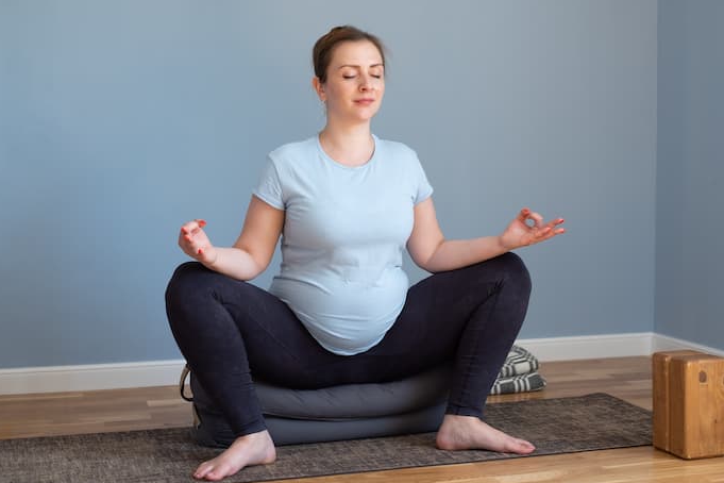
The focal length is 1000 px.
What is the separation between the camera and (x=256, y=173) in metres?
3.61

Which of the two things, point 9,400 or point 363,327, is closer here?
point 363,327

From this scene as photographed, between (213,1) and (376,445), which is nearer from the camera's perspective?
(376,445)

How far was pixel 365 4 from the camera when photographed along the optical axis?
3681 millimetres

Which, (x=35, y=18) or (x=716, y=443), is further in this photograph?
(x=35, y=18)

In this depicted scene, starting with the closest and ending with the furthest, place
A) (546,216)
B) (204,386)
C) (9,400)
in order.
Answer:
(204,386)
(9,400)
(546,216)

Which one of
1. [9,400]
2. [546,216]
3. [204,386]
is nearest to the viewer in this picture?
[204,386]

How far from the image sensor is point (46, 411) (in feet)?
10.3

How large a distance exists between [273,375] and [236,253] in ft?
1.09

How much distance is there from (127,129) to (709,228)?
2158 millimetres

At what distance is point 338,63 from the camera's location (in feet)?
8.29

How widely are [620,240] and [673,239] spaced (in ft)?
0.68

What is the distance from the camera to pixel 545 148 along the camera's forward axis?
12.9ft

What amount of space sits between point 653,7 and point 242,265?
92.2 inches

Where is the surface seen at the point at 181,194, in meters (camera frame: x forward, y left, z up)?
(3.53, 0.64, 0.17)

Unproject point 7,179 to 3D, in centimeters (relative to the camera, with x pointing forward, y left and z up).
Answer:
(336, 119, 21)

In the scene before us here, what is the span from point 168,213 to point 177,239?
10cm

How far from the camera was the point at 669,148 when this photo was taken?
13.0 feet

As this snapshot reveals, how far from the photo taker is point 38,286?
3420mm

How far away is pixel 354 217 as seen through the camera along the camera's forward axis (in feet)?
8.16

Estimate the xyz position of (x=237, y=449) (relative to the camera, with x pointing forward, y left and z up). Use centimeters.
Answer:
(237, 30, -49)

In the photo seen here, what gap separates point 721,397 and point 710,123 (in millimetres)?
1569

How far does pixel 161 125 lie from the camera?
349 centimetres
